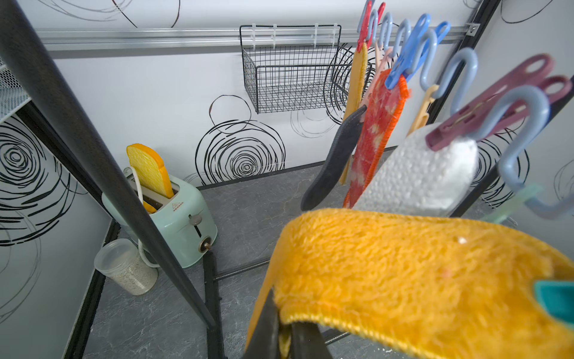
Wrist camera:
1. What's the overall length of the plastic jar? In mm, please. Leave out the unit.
133
